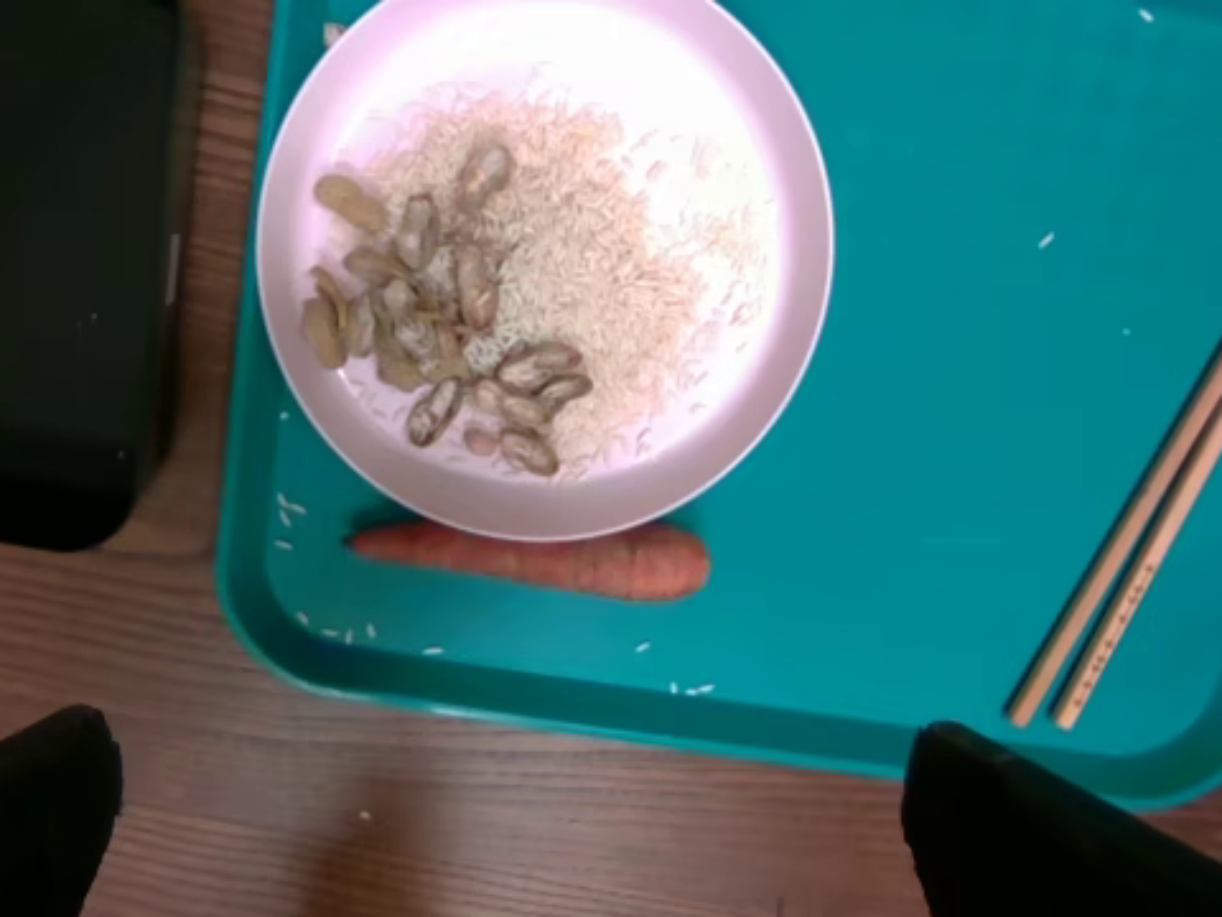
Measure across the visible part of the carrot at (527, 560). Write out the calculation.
True size ≈ 12.1 cm
Edges: (370, 559), (708, 563)
Size in the image = √((708 - 370)² + (563 - 559)²) = 338 px
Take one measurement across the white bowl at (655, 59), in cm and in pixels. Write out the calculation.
True size ≈ 18.7 cm
Edges: (258, 270), (831, 270)
Size in the image = 831 - 258 = 573 px
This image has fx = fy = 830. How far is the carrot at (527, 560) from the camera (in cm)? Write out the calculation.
Depth = focal length × true size / size in the image = 830 × 12.1 / 338 = 29.7 cm
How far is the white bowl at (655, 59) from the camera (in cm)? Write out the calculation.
Depth = focal length × true size / size in the image = 830 × 18.7 / 573 = 27.1 cm
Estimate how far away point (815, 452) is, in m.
0.305
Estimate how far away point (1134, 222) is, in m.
0.289
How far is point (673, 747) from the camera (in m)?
0.335
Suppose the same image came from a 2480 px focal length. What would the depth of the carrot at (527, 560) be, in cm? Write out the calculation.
Depth = focal length × true size / size in the image = 2480 × 12.1 / 338 = 88.8 cm
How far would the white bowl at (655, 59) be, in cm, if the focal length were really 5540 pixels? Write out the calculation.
Depth = focal length × true size / size in the image = 5540 × 18.7 / 573 = 180.8 cm
